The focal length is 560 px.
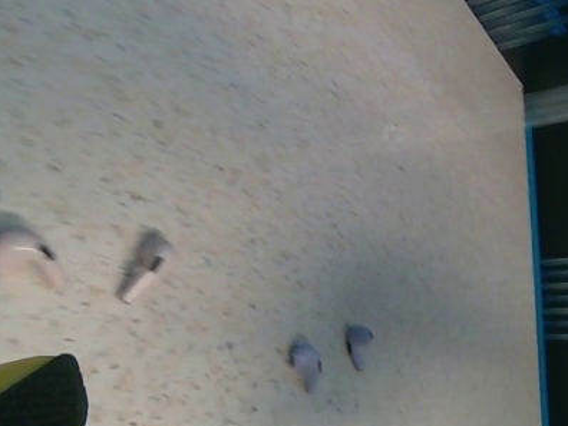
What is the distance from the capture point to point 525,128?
88.5cm

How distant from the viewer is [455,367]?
1.686 feet

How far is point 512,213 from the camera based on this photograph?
713 mm

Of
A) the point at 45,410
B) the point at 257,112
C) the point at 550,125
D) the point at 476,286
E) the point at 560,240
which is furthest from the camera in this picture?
the point at 550,125

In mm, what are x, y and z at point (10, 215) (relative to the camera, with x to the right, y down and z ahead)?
(-101, 1, 219)

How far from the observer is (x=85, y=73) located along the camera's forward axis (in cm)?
24.9

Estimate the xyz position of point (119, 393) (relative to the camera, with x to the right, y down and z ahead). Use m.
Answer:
(-0.068, 0.076, 0.246)

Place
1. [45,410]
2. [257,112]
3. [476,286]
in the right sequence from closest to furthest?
[45,410] → [257,112] → [476,286]

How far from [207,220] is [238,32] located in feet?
0.38

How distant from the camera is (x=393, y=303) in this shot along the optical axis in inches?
17.18

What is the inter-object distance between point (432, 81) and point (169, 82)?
34.9 cm

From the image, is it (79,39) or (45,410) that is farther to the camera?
(79,39)

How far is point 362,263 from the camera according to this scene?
0.41 metres

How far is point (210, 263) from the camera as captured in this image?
293mm

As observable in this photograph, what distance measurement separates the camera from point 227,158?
12.27 inches

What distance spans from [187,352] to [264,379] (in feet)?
0.19

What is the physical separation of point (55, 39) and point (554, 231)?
77.8 centimetres

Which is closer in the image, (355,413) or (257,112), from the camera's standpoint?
(257,112)

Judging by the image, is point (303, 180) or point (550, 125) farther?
point (550, 125)

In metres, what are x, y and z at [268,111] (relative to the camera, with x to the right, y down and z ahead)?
(-0.009, -0.063, 0.344)

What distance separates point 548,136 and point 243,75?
70.6cm

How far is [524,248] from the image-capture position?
2.408 ft

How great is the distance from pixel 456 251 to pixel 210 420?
34.4 centimetres
